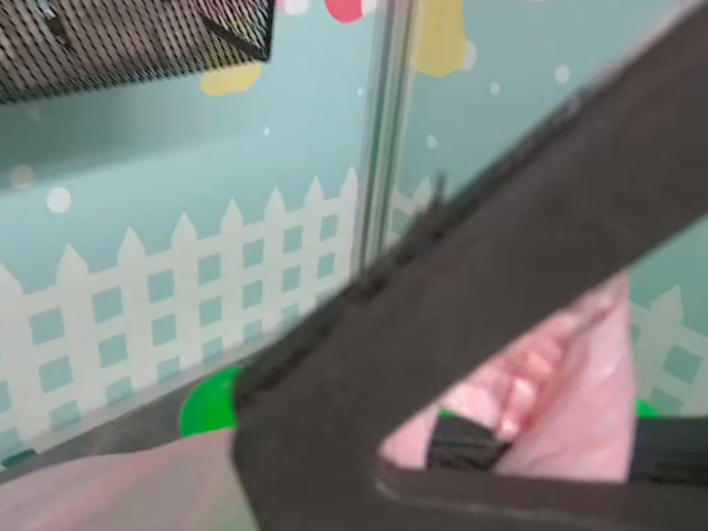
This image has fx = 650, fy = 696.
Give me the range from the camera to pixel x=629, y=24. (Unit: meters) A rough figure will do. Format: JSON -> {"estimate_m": 0.62}
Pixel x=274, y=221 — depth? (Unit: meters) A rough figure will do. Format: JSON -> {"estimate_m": 0.76}
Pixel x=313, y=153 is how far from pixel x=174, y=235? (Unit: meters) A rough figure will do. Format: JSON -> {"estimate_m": 0.20}
